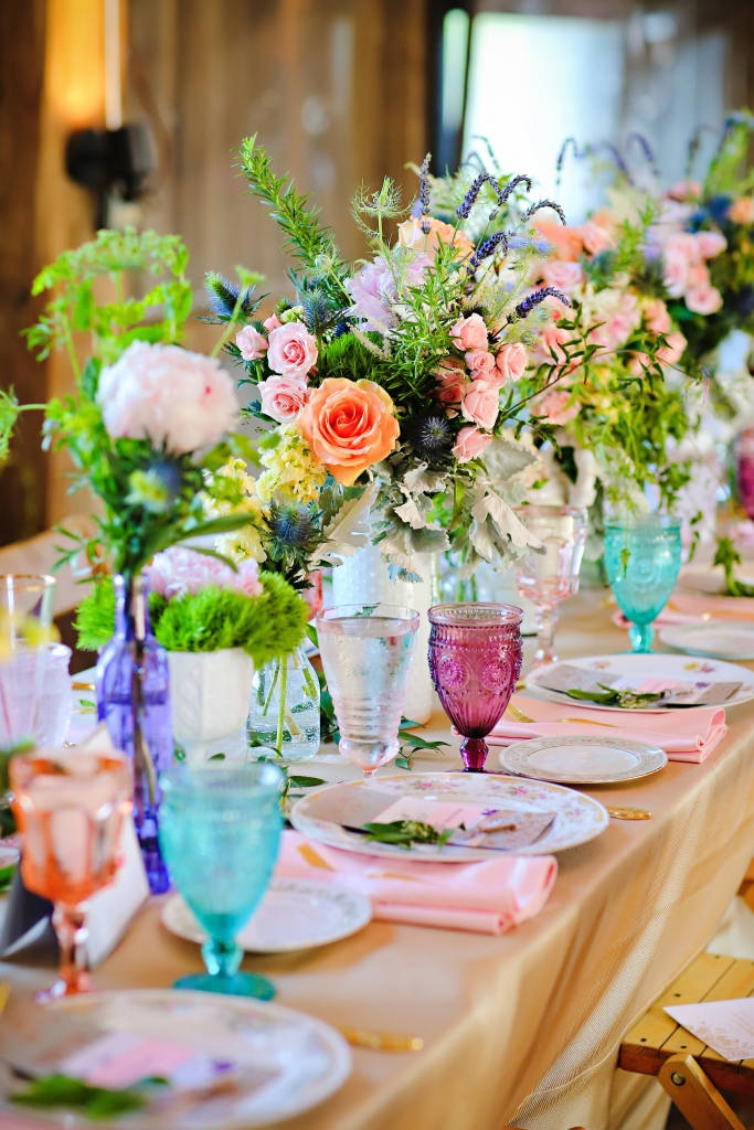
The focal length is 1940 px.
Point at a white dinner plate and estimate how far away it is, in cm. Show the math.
Location: (456, 789)
Opposite edges: (290, 813), (605, 811)
Apparent size = √((605 − 290)² + (813 − 811)²) = 315 px
Physical size ≈ 25.6 cm
Distance from the camera = focal length × physical size ÷ apparent size = 1940 × 25.6 ÷ 315 = 157.7 cm
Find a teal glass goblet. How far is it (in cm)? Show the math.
Location: (223, 859)
Opposite edges: (221, 768), (225, 992)
Apparent size = √((225 − 221)² + (992 − 768)²) = 224 px
Physical size ≈ 14.5 cm
Distance from the camera = focal length × physical size ÷ apparent size = 1940 × 14.5 ÷ 224 = 125.6 cm
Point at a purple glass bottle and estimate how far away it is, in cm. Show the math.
Location: (138, 713)
Opposite edges: (123, 577), (156, 894)
Apparent size = √((156 − 123)² + (894 − 577)²) = 319 px
Physical size ≈ 23.4 cm
Distance from the camera = focal length × physical size ÷ apparent size = 1940 × 23.4 ÷ 319 = 142.3 cm
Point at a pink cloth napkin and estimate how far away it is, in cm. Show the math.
Location: (428, 884)
Opposite edges: (277, 865), (547, 899)
Apparent size = √((547 − 277)² + (899 − 865)²) = 272 px
Physical size ≈ 19.8 cm
Distance from the camera = focal length × physical size ÷ apparent size = 1940 × 19.8 ÷ 272 = 141.2 cm
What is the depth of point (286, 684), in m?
1.853
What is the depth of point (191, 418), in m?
1.364
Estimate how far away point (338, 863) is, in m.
1.473
